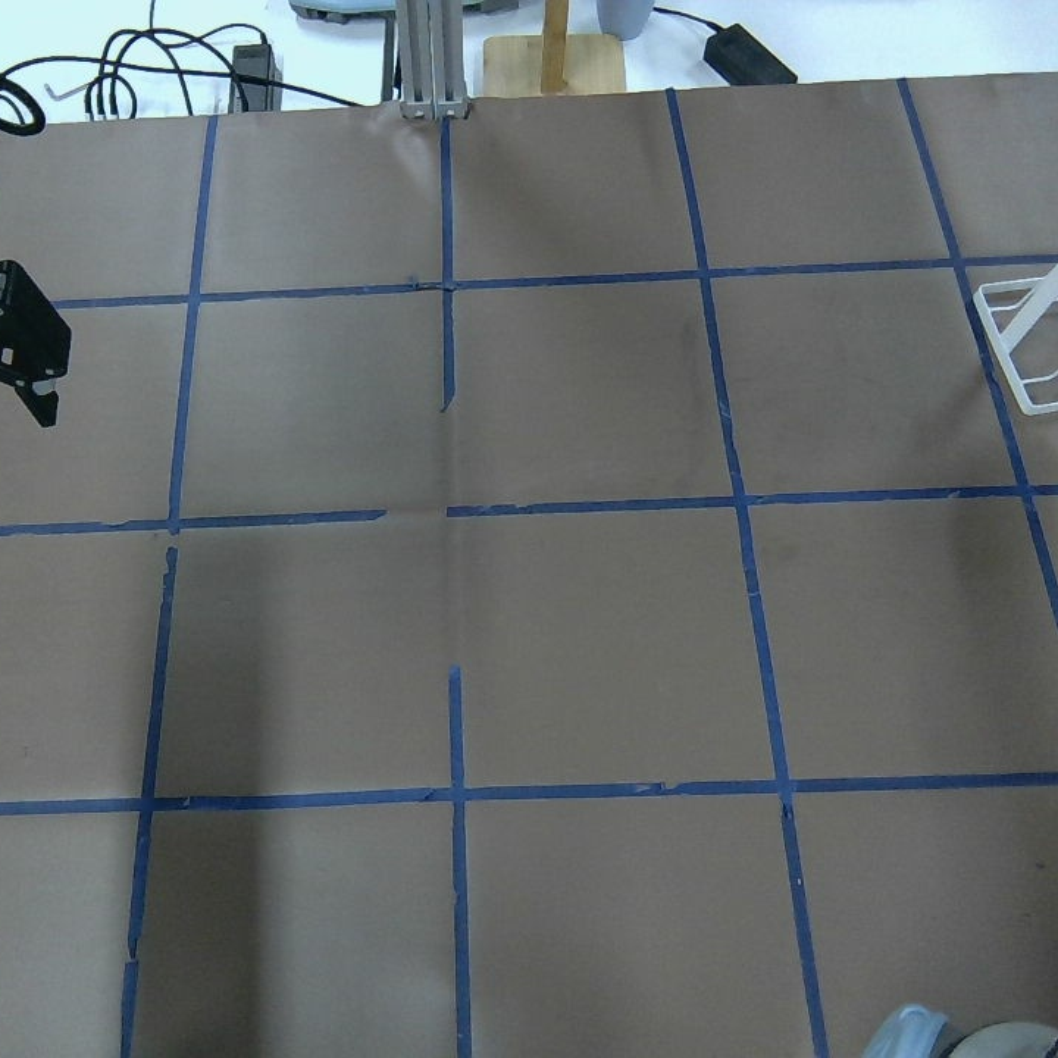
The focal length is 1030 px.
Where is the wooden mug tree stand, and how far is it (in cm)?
(556, 60), 114.1 cm
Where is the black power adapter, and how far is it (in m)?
(741, 59), 1.156 m
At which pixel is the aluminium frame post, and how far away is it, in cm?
(429, 34), 97.3 cm
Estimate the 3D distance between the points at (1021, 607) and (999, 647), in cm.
4.3
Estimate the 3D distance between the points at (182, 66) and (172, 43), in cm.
6.2
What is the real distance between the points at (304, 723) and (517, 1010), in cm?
26.1
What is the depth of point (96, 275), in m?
1.010
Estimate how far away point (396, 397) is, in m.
0.937
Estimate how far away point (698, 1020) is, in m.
0.714
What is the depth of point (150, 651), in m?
0.846
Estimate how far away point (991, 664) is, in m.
0.802
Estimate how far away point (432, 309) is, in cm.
97.4
